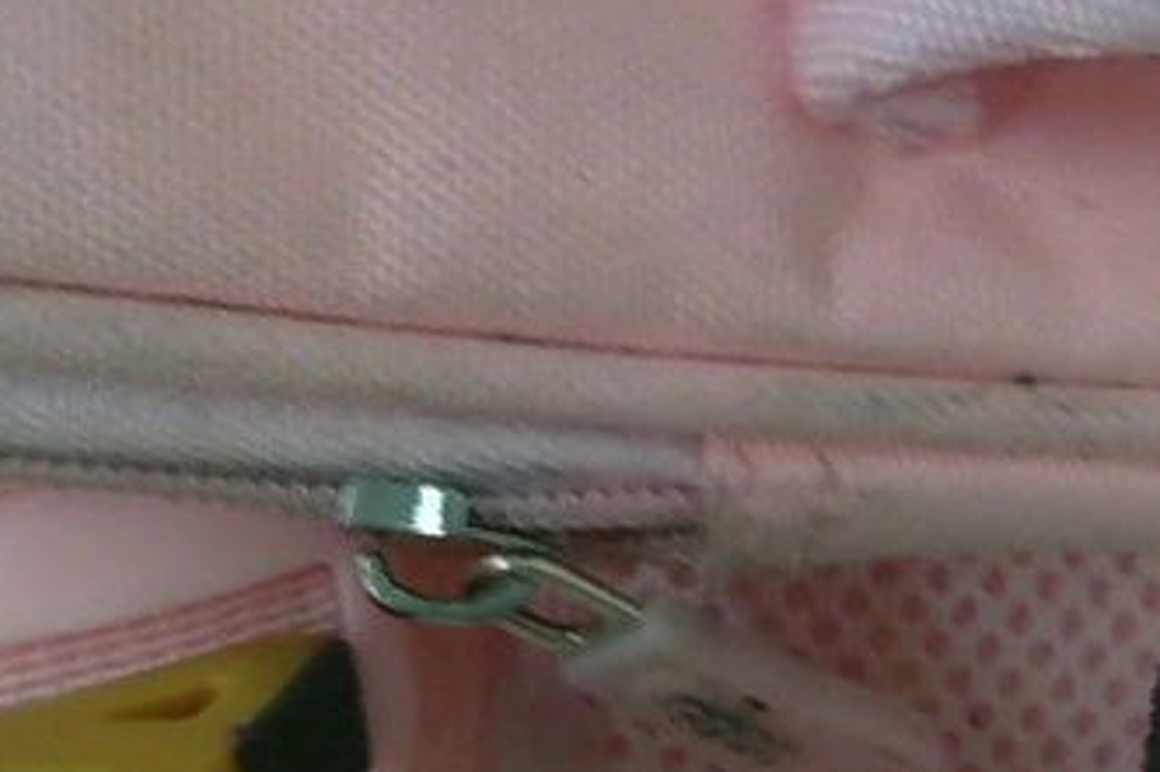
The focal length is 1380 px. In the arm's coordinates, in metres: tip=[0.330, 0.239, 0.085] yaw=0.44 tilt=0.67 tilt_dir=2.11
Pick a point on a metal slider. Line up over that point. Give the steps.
Metal slider: pixel (410, 508)
Where the gripper would land: (768, 682)
Offset right in the image ≈ -0.025 m
Offset up in the image ≈ 0.013 m
Image right, in the arm's axes = (cos(yaw), sin(yaw)) = (cos(0.44), sin(0.44)) = (0.905, 0.426)
Image up, in the arm's axes = (-sin(yaw), cos(yaw)) = (-0.426, 0.905)
Move = offset right × image right + offset up × image up = -0.025 × (0.905, 0.426) + 0.013 × (-0.426, 0.905) = (-0.028, 0.001) m
New position = tip + move = (0.330, 0.239) + (-0.028, 0.001) = (0.302, 0.240) m
Distance to move = √((-0.028)² + 0.001²) = 0.028 m
Lined up before the move (within 0.02 m)? 0.028 ≥ 0.02, so no
